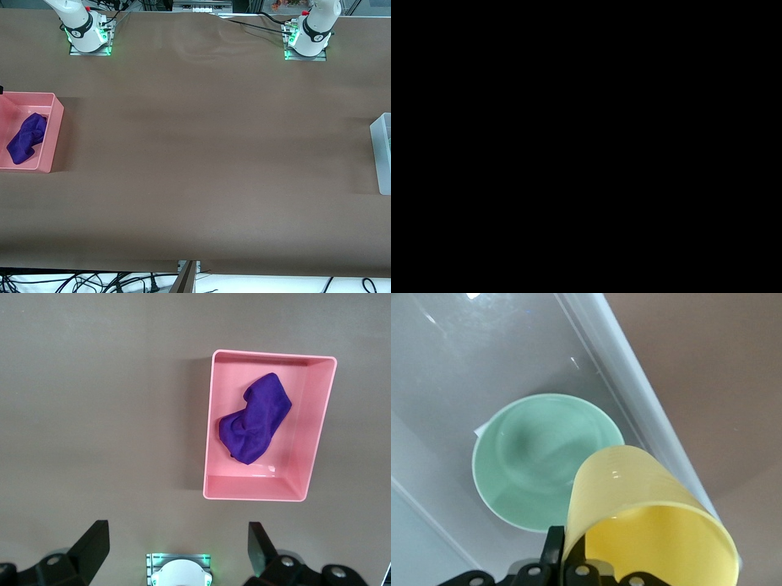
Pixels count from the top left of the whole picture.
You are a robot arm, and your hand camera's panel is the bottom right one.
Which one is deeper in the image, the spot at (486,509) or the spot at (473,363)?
The spot at (486,509).

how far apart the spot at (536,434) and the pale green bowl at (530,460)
26 mm.

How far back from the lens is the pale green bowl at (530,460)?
307 mm.

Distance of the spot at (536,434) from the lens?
298 mm.

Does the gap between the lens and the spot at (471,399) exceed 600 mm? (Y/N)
N.

